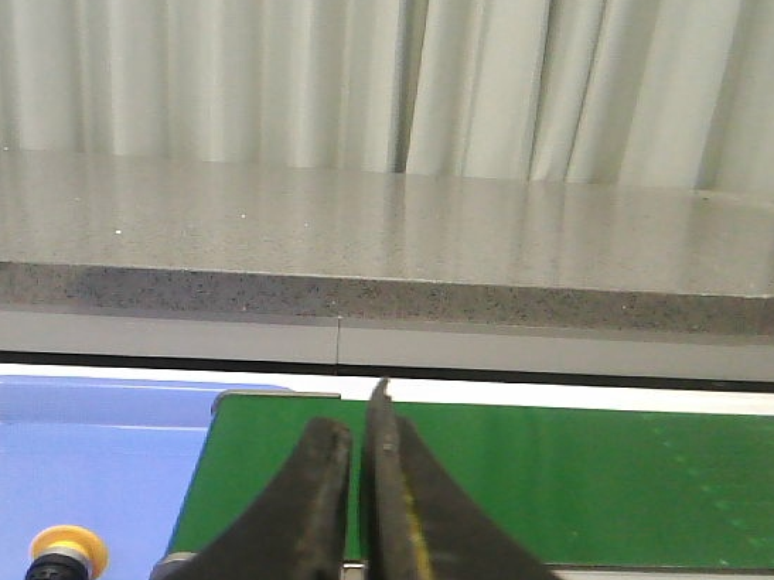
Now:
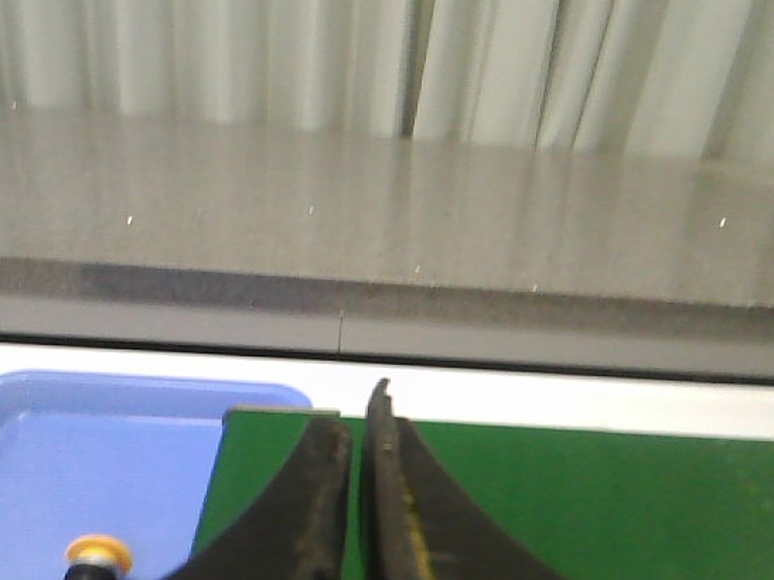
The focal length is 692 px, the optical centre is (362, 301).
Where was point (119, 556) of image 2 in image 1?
[92, 548]
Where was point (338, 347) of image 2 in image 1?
[336, 359]
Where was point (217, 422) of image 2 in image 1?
[203, 424]
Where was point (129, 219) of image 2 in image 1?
[117, 233]
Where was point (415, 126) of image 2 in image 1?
[408, 163]
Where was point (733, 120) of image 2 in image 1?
[724, 150]
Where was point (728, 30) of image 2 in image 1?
[713, 59]
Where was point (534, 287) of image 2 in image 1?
[540, 284]
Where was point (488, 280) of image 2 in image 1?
[492, 280]
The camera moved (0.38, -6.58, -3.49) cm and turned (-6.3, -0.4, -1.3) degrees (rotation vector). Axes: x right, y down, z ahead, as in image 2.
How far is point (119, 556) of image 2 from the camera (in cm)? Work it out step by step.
Same point in image 1: (92, 548)
Lens distortion: small
With the camera's turn undone = (92, 548) rotated by (6.3, 0.4, 1.3) degrees = (101, 459)
Disparity in y = 459 - 556 = -97 px
Pixels from centre = 459 - 301 = 158 px
Depth = (focal length * move down - pixels from centre * move ahead) / disparity = (692 * (-6.58) - 158 * (-3.49)) / (-97) = (-4553.36 - (-551.42)) / (-97) = -4001.94 / (-97) = 41.3 cm
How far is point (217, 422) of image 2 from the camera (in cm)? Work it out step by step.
Same point in image 1: (203, 424)
Lens distortion: small
With the camera's turn undone = (203, 424) rotated by (6.3, 0.4, 1.3) degrees = (208, 343)
Disparity in y = 343 - 422 = -79 px
Pixels from centre = 343 - 301 = 42 px
Depth = (focal length * move down - pixels from centre * move ahead) / disparity = (692 * (-6.58) - 42 * (-3.49)) / (-79) = (-4553.36 - (-146.58)) / (-79) = -4406.78 / (-79) = 55.8 cm
